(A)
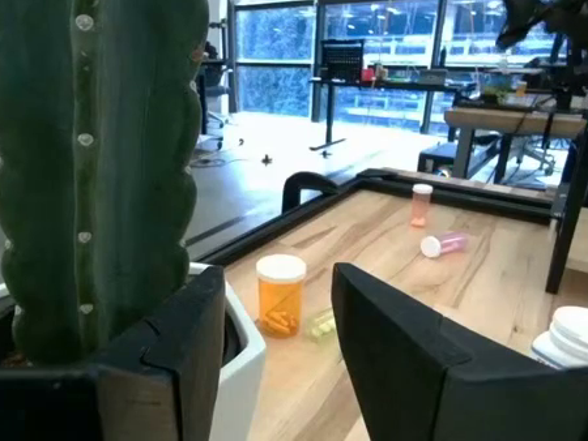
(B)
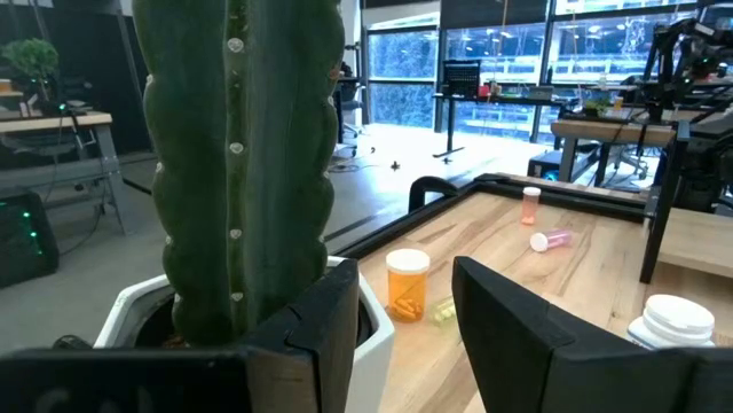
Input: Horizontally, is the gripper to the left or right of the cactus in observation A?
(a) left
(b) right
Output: b
